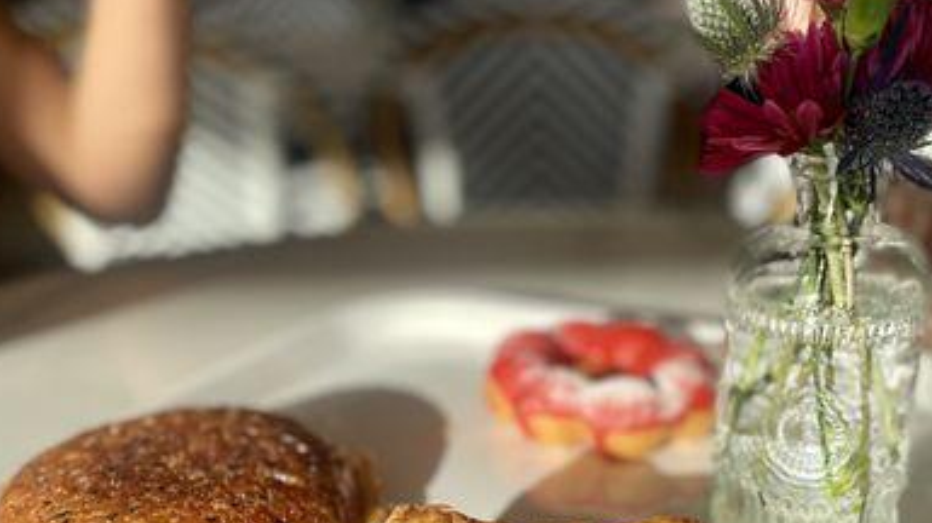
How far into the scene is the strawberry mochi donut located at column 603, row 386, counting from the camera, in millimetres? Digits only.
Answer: 594
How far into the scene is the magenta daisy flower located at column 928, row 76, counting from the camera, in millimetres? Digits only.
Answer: 457
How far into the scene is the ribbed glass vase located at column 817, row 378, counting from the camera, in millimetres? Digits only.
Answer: 508
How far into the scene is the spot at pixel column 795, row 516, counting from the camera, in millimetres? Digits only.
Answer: 524
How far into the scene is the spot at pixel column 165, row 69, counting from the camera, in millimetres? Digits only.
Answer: 746
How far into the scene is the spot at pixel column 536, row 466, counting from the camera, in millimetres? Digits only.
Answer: 590
